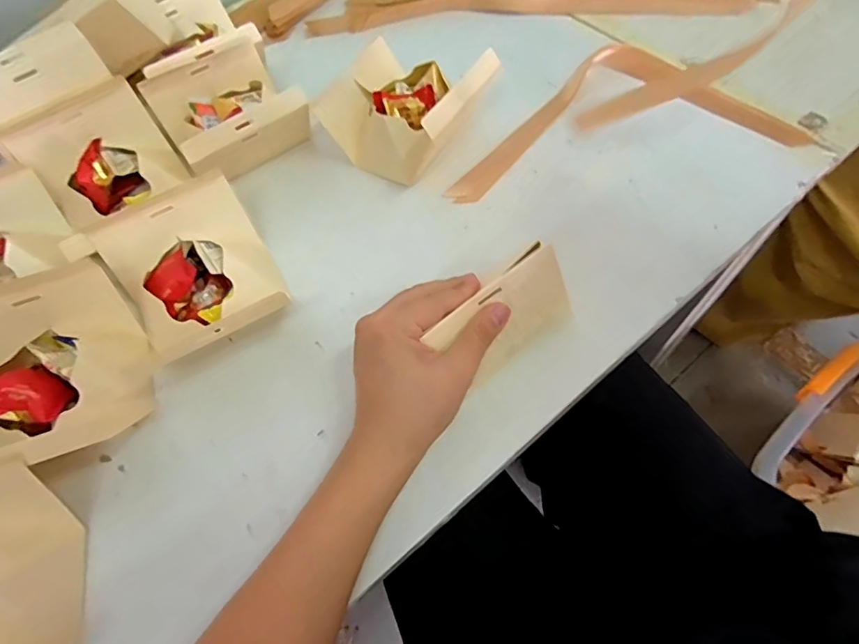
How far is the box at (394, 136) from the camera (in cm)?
51.6
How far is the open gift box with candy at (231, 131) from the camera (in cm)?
51.4
